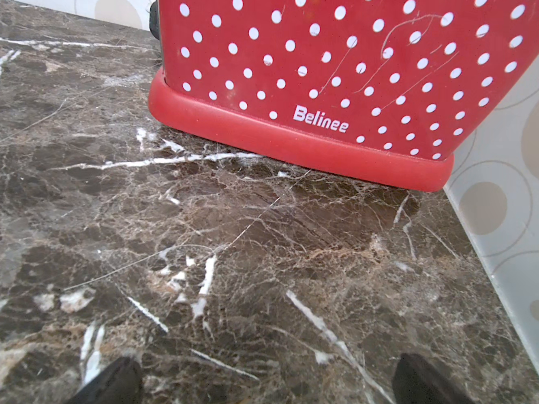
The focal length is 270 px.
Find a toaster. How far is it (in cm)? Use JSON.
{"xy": [344, 56], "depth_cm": 17.6}
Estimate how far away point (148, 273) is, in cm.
17.0
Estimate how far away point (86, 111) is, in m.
0.234
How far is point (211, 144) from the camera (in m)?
0.245
